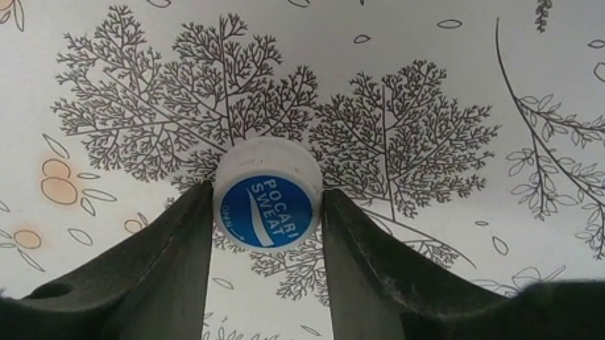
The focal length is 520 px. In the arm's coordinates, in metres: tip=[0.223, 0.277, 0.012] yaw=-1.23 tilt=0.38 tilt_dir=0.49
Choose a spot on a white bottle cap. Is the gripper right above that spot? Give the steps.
White bottle cap: pixel (268, 178)
Going straight down, the gripper lands at: (266, 196)
Gap right in the image ≈ 0.002 m
Gap up in the image ≈ 0.013 m
Image right, in the arm's axes = (cos(yaw), sin(yaw)) = (cos(-1.23), sin(-1.23)) = (0.334, -0.942)
Image up, in the arm's axes = (-sin(yaw), cos(yaw)) = (0.942, 0.334)
Move = gap right * image right + gap up * image up = 0.002 * (0.334, -0.942) + 0.013 * (0.942, 0.334) = (0.013, 0.002) m
Goal = tip + move = (0.223, 0.277) + (0.013, 0.002) = (0.236, 0.279) m
Length of the move = sqrt(0.013^2 + 0.002^2) = 0.013 m
Lined up (within 0.02 m)? 0.013 < 0.02, so yes
